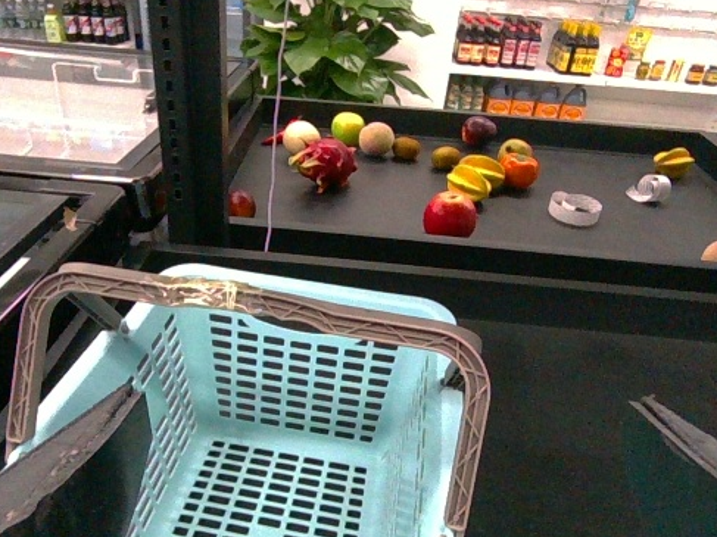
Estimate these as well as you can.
[INFO] the spot at 164,139 z-depth: 0.799 meters
[INFO] the spot at 468,353 z-depth: 0.345 meters
[INFO] the spot at 489,137 z-depth: 1.554 meters
[INFO] the spot at 686,389 z-depth: 0.795 meters
[INFO] the spot at 248,517 z-depth: 0.559 meters
[INFO] the spot at 287,393 z-depth: 0.631 meters
[INFO] the spot at 211,93 depth (from camera): 0.793 meters
[INFO] the spot at 164,139 distance from the spot at 248,517: 0.509 meters
